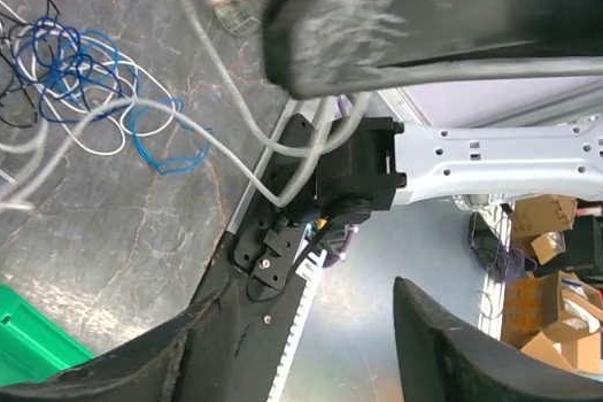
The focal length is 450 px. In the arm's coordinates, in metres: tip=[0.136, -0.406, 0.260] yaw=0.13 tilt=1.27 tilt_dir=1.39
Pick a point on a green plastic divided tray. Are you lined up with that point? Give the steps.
Green plastic divided tray: pixel (4, 342)
Spot straight below the gripper: (71, 328)
Error right in the picture ≈ -0.045 m
Error up in the picture ≈ -0.012 m
Picture right, in the arm's axes = (cos(yaw), sin(yaw)) = (cos(0.13), sin(0.13)) = (0.992, 0.130)
Picture up, in the arm's axes = (-sin(yaw), cos(yaw)) = (-0.130, 0.992)
Move = error right × picture right + error up × picture up = -0.045 × (0.992, 0.130) + (-0.012) × (-0.130, 0.992) = (-0.043, -0.018) m
Goal = tip + move = (0.136, -0.406) + (-0.043, -0.018) = (0.093, -0.424) m
Distance to move = √((-0.043)² + (-0.018)²) = 0.047 m
Lined up (within 0.02 m)? 0.047 ≥ 0.02, so no
